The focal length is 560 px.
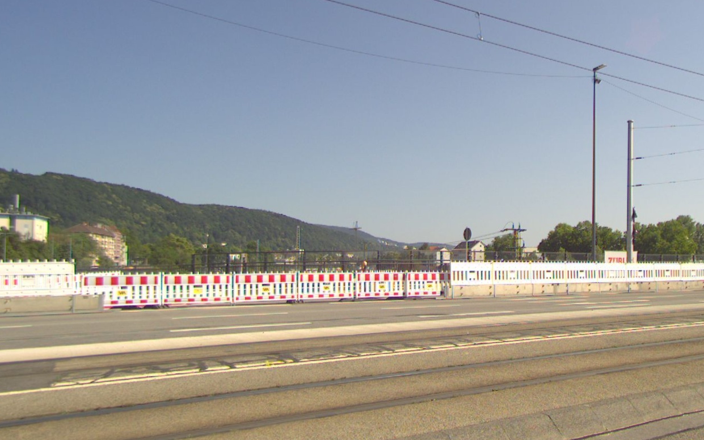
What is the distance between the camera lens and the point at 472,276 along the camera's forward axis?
22849mm

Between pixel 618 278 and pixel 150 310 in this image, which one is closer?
pixel 150 310

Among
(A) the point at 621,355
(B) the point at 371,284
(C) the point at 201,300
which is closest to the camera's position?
(A) the point at 621,355

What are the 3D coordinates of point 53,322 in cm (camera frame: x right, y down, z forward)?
(-677, 227, 1359)

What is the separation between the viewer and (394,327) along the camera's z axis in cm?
1002

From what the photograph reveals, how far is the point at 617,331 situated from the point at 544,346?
2.03 metres

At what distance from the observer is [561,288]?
2478 centimetres

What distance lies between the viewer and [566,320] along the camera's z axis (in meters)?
10.7

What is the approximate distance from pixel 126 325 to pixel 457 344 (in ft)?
26.1

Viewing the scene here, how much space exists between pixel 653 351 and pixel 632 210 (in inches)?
1115

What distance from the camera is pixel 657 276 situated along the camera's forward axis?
27.6 m

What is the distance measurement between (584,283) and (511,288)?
15.1ft

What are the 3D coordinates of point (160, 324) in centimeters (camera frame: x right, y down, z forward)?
(-414, 222, 1276)

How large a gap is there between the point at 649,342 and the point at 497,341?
2.27 m

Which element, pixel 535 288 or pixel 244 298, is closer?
pixel 244 298

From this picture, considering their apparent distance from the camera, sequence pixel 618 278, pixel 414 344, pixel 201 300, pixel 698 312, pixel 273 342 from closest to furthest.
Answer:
pixel 414 344, pixel 273 342, pixel 698 312, pixel 201 300, pixel 618 278

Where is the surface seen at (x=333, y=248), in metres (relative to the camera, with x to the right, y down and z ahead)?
(-0.92, 1.50, 30.01)

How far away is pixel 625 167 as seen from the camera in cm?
3242

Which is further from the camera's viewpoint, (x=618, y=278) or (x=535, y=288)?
(x=618, y=278)

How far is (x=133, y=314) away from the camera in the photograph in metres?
15.2

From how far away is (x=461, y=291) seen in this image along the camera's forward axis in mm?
22352

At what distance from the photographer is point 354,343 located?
27.1ft

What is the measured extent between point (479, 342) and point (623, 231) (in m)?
28.3
